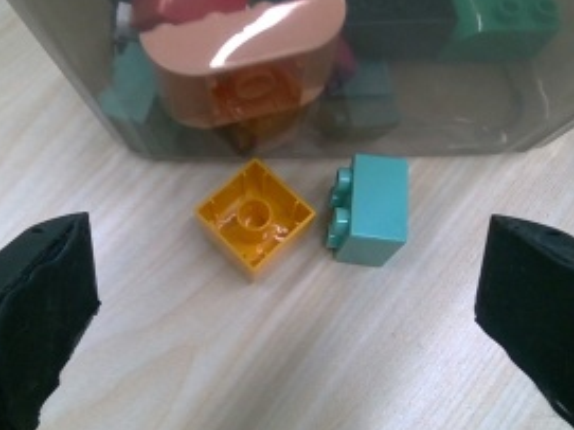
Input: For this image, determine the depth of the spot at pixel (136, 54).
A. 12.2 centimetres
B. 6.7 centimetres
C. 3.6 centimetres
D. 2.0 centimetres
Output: A.
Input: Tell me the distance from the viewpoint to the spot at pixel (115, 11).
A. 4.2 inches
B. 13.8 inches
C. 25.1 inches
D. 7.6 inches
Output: A.
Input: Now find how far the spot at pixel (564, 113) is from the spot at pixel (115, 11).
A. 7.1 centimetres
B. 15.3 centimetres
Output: B.
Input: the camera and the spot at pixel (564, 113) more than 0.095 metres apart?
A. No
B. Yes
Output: B.
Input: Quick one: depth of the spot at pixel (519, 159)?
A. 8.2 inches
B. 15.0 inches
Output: A.
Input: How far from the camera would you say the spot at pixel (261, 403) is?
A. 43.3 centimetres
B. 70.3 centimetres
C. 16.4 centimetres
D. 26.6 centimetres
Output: C.
